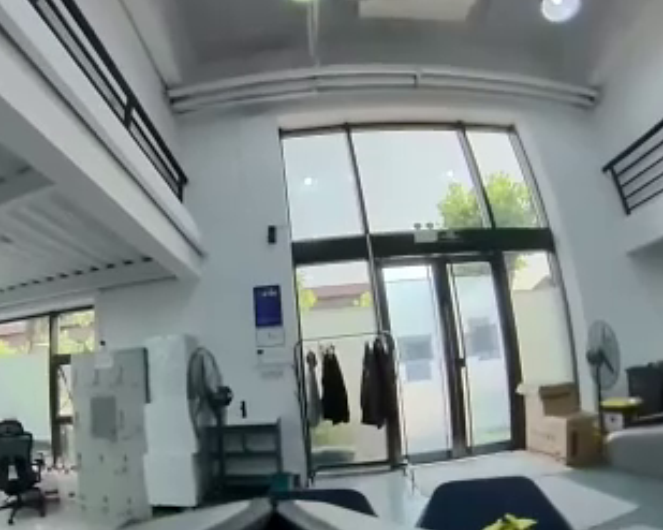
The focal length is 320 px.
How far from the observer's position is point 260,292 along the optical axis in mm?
3433

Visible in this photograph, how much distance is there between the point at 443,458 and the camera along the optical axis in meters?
3.27

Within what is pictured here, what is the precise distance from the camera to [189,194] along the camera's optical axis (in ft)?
12.45

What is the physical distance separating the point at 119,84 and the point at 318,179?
2.57 meters

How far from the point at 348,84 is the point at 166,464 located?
15.941 feet

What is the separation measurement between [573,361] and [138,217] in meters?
5.17

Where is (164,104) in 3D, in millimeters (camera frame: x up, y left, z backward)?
(2111, 1984, -3676)

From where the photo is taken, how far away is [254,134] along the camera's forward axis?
165.41 inches

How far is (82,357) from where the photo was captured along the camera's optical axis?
2.62 meters

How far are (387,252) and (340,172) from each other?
4.113 ft

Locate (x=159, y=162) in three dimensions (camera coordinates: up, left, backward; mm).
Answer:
(1160, 1753, -3159)

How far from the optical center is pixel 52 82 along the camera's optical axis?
1.22 m

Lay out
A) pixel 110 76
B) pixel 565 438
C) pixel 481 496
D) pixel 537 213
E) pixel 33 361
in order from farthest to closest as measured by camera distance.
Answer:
pixel 537 213 → pixel 33 361 → pixel 565 438 → pixel 110 76 → pixel 481 496

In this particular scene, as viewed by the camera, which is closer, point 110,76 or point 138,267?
point 110,76

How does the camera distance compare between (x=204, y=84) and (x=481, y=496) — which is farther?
(x=204, y=84)

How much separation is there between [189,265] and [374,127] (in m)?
3.25

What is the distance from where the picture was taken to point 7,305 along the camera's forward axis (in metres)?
3.12

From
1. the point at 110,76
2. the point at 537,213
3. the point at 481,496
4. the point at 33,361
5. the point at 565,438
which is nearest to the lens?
the point at 481,496

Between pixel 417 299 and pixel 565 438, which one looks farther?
pixel 417 299

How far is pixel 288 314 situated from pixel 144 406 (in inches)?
68.70

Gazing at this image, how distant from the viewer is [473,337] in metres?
3.81

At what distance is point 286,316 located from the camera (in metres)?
3.37

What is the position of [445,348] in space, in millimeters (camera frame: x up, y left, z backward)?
(-948, -1371, -3731)
